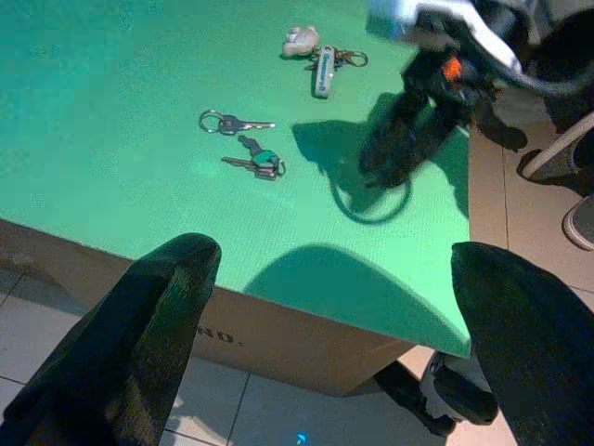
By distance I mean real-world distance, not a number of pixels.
Say how far the spot at pixel 489,286 is from the spot at pixel 21,20. Tell me briefly.
Estimated: 507 millimeters.

What's the camera's distance to the spot at pixel 21,20? Tell me briefly.
About 388 millimeters.

I'd like the distance from the camera to the spot at pixel 184,106. Tell me briefly.
The depth is 353 millimeters.

From this vantage point, how far off is the spot at pixel 8,70? Tell me briefly.
Estimated at 346 millimeters.

